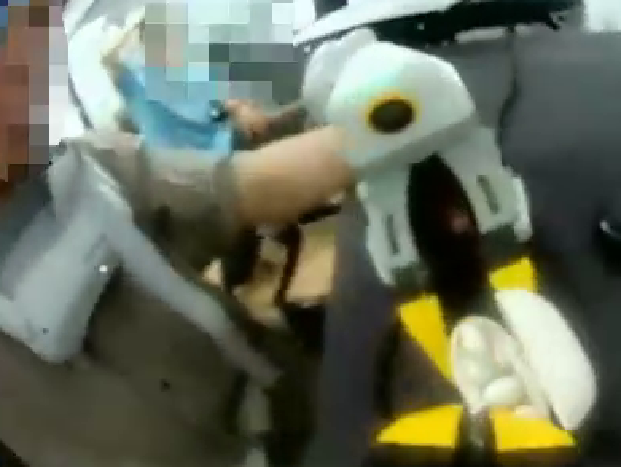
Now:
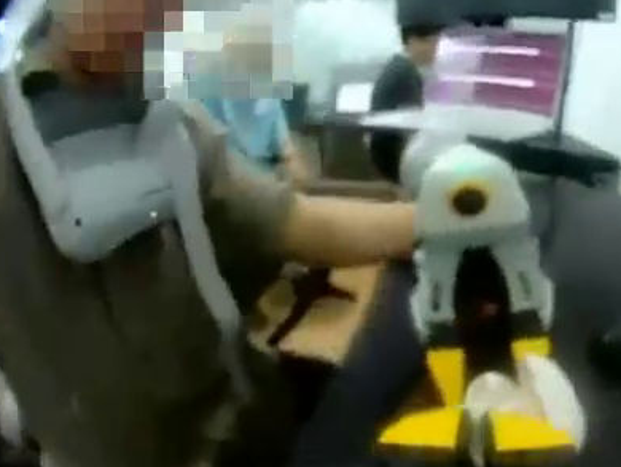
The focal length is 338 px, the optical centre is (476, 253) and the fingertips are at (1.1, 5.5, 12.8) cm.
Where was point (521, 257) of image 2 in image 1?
[477, 158]
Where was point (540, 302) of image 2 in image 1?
[511, 212]
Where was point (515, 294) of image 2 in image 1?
[479, 209]
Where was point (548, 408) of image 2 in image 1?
[541, 360]
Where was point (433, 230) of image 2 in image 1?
[366, 158]
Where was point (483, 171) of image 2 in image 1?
[398, 77]
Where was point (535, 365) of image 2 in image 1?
[520, 312]
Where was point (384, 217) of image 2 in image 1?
[323, 147]
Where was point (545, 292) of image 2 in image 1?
[515, 196]
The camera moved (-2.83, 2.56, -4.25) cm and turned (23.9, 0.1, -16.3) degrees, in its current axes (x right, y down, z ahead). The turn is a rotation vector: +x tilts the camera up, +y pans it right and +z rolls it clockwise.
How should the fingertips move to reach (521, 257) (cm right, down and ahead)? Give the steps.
In image 1: (477, 158)
Lens distortion: small
With the camera's turn undone = (477, 158) rotated by (-23.9, -0.1, 16.3) degrees = (482, 304)
Shift in y = 304 − 257 = 47 px
Pixels from centre = 304 − 253 = 51 px
Depth = (focal length × move down − pixels from centre × move ahead) ÷ shift = (338 × 2.56 − 51 × (-4.25)) ÷ 47 = (865.28 − (-216.75)) ÷ 47 = 1082.03 ÷ 47 = 23.0 cm
Right of the camera = (x − centre x) × depth ÷ focal length = (521 − 476) × 23.0 ÷ 338 = 3.1 cm
Down from the camera = (y − centre y) × depth ÷ focal length = (257 − 253) × 23.0 ÷ 338 = 0.3 cm
Offset = (right, down, depth) − fingertips = (3.1, 0.3, 23.0) − (1.1, 5.5, 12.8) = (2.0, -5.2, 10.2) cm
Between the fingers? no
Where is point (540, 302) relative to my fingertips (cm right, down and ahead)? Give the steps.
In image 1: (511, 212)
Lens distortion: small
With the camera's turn undone = (511, 212) rotated by (-23.9, -0.1, 16.3) degrees = (502, 366)
Shift in y = 366 − 302 = 64 px
Pixels from centre = 366 − 253 = 113 px
Depth = (focal length × move down − pixels from centre × move ahead) ÷ shift = (338 × 2.56 − 113 × (-4.25)) ÷ 64 = (865.28 − (-480.25)) ÷ 64 = 1345.53 ÷ 64 = 21.0 cm
Right of the camera = (x − centre x) × depth ÷ focal length = (540 − 476) × 21.0 ÷ 338 = 4.0 cm
Down from the camera = (y − centre y) × depth ÷ focal length = (302 − 253) × 21.0 ÷ 338 = 3.0 cm
Offset = (right, down, depth) − fingertips = (4.0, 3.0, 21.0) − (1.1, 5.5, 12.8) = (2.9, -2.5, 8.2) cm
Between the fingers? no
